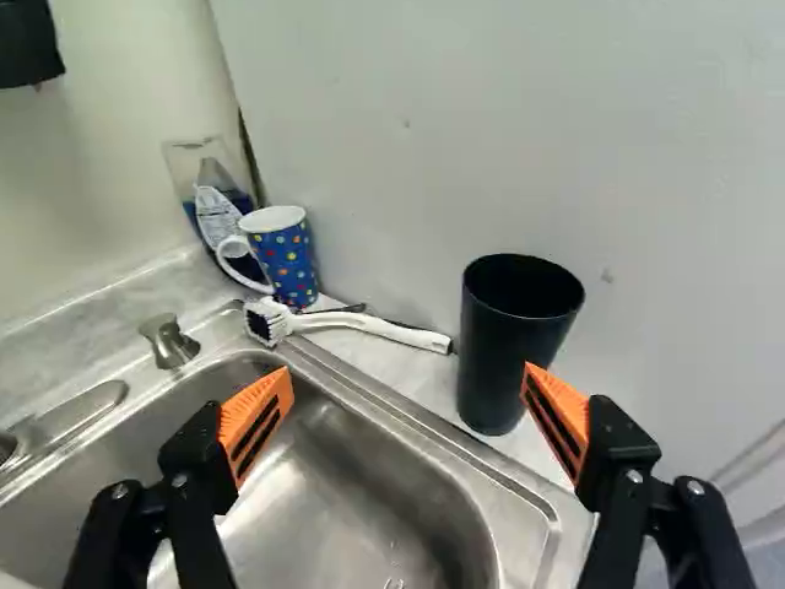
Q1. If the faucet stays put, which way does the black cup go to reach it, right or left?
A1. left

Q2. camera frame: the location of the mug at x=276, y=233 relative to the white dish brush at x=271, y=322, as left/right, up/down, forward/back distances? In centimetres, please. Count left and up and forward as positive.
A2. [-0.8, 11.4, -0.5]

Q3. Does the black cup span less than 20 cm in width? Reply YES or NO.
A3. YES.

